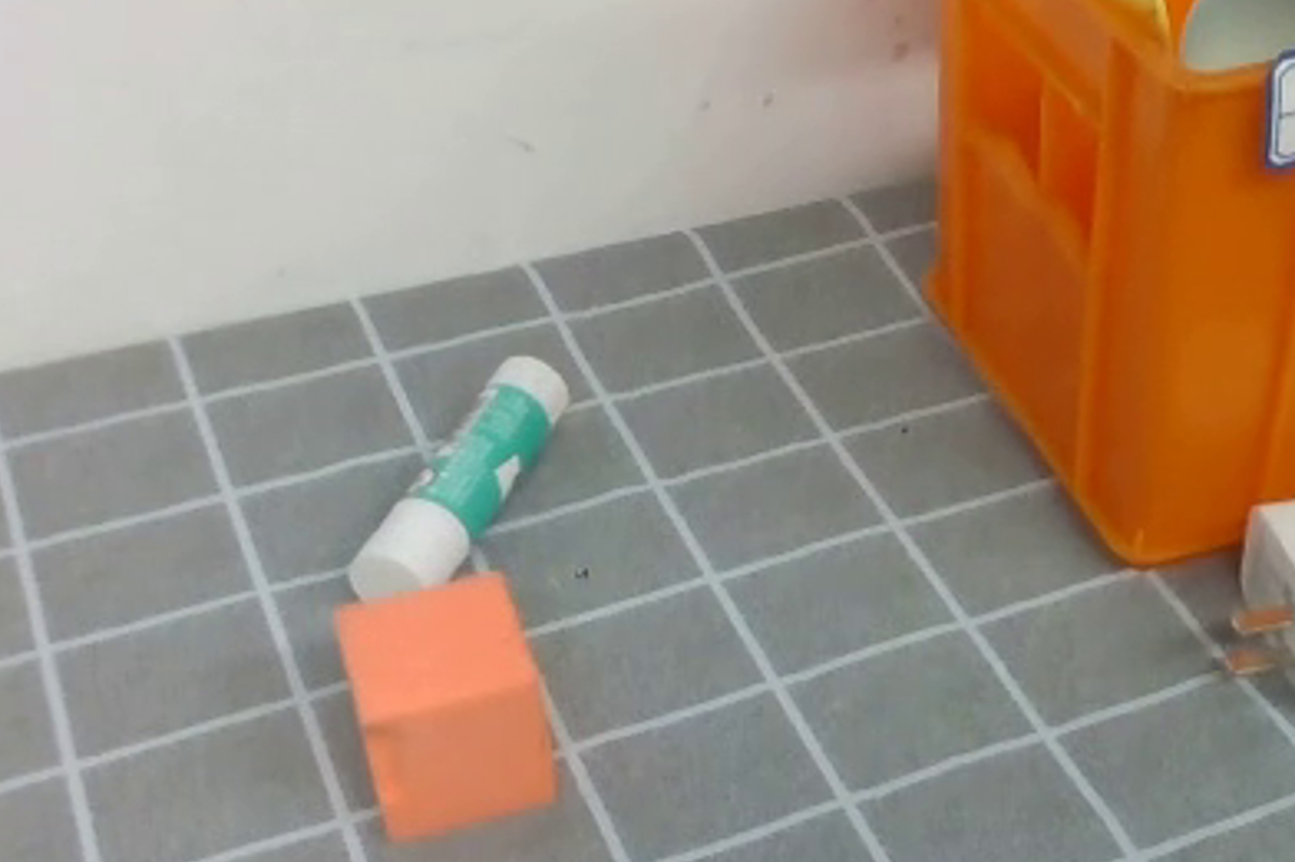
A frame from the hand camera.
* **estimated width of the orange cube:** 4 cm
